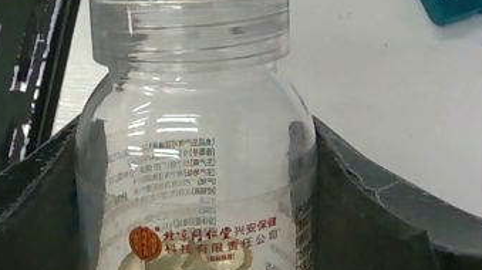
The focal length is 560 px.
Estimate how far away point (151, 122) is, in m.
0.097
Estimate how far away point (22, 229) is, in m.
0.081
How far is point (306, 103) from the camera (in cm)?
36.3
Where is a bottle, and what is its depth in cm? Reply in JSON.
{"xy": [196, 137], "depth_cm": 9.6}
